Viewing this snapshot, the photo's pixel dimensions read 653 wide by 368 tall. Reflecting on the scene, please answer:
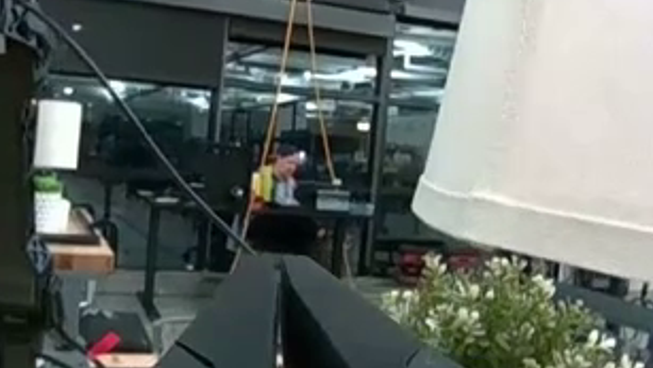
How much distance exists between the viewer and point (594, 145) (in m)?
0.24

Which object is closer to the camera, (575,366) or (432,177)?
(432,177)

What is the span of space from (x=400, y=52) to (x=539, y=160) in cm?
563.1

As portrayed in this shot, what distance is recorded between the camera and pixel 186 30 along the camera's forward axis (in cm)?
523.0

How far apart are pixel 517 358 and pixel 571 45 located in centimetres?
23.5

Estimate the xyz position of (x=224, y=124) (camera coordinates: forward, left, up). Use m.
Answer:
(5.355, 0.805, 0.464)

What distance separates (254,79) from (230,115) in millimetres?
338

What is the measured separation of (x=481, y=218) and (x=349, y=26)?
5.49 meters

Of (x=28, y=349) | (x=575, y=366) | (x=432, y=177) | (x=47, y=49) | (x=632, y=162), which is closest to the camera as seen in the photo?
(x=632, y=162)

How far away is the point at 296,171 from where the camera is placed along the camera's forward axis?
5562 millimetres

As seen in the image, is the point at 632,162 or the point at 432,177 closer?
the point at 632,162

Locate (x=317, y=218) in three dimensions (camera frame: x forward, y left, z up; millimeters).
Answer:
(5621, 86, -272)

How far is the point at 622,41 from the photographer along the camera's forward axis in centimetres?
23.8

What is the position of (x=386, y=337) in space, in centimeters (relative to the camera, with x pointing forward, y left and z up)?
(7.8, -0.6, -1.7)

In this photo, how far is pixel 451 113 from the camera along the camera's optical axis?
309 mm

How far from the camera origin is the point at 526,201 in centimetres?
25.1

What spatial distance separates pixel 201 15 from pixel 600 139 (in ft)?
17.32

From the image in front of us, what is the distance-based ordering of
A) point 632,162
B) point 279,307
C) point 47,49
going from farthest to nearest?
point 47,49
point 632,162
point 279,307

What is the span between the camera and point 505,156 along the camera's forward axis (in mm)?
264

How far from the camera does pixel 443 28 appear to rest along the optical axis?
585.6 centimetres

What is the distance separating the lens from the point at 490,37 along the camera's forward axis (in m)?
0.29

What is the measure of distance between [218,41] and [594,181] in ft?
17.31

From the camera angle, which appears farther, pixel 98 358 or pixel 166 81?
pixel 166 81
